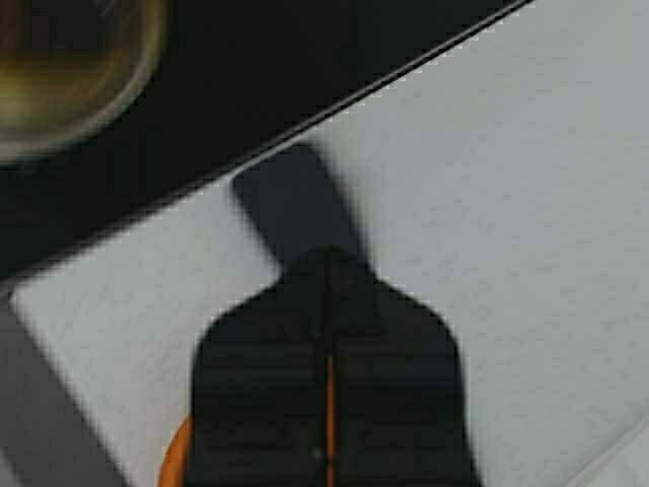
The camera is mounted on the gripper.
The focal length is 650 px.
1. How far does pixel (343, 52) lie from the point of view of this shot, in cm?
46.4
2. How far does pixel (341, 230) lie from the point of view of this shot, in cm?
44.5
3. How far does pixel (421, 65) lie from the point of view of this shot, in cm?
48.1
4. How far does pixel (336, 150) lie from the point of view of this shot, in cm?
45.4
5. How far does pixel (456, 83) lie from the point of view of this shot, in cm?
48.6
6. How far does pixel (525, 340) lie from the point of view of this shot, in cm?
46.4
